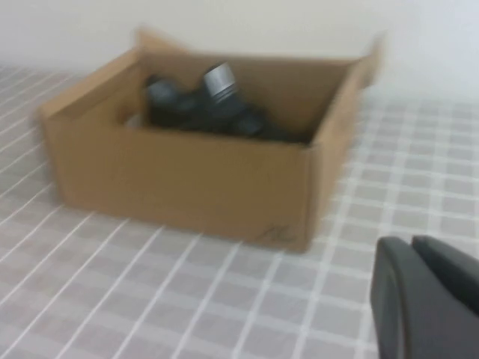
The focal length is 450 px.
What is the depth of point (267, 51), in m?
0.799
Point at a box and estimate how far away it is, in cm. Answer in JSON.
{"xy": [180, 180], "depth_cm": 47.5}
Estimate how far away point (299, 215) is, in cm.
44.2
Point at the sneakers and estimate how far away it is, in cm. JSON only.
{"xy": [210, 105], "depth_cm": 56.7}
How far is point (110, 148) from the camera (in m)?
0.487
